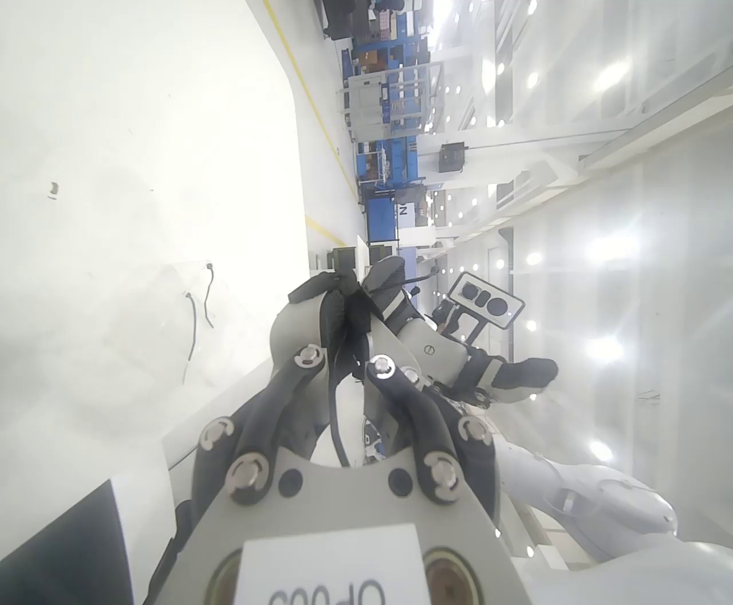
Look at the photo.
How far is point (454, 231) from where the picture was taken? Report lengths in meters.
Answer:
6.669 m or so.
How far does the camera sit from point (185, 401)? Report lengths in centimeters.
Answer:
26.8 cm or so.
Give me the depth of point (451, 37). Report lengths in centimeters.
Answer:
Roughly 501.4 cm.
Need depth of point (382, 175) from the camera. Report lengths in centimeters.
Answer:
The depth is 576.9 cm.
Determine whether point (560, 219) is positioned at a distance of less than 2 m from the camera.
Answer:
Nope
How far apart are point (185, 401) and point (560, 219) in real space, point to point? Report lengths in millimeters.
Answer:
Roughly 6384 mm.
